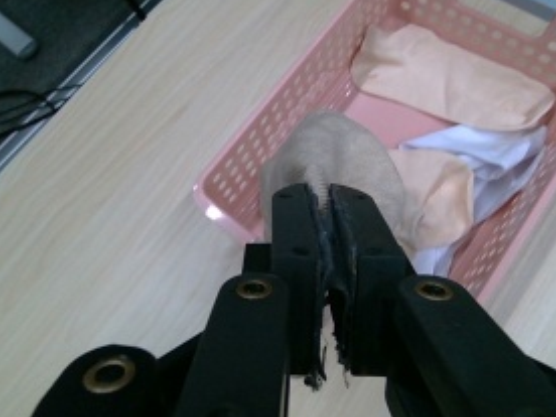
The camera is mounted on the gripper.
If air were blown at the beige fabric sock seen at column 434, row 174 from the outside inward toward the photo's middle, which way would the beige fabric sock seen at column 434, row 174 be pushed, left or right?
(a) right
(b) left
b
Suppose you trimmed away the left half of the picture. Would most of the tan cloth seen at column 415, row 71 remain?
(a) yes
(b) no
a
